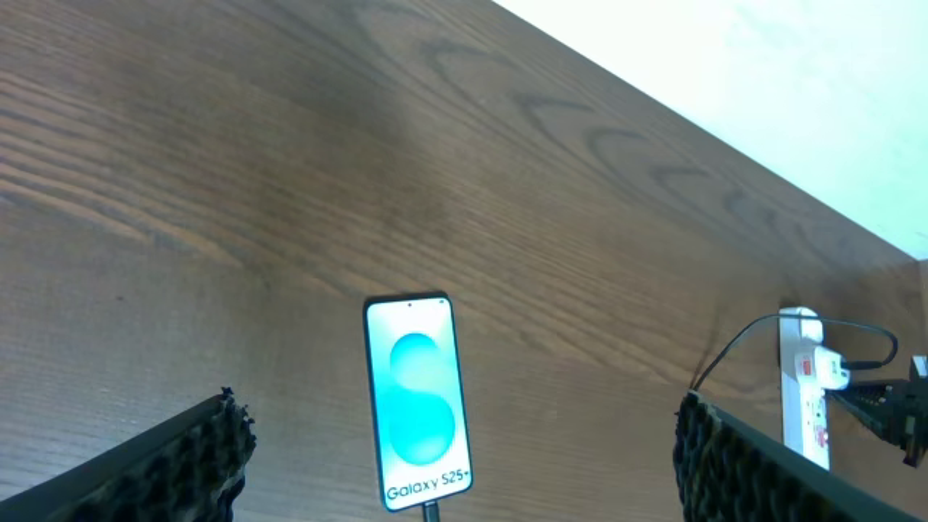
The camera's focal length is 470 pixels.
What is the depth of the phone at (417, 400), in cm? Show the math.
Real size ≈ 7.3 cm
Opposite edges: (371, 405), (461, 396)
Apparent size = √((461 − 371)² + (405 − 396)²) = 90 px
Depth = focal length × real size / apparent size = 470 × 7.3 / 90 = 38.1 cm
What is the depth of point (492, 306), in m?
0.43
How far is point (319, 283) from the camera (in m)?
0.36
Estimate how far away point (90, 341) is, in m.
0.29
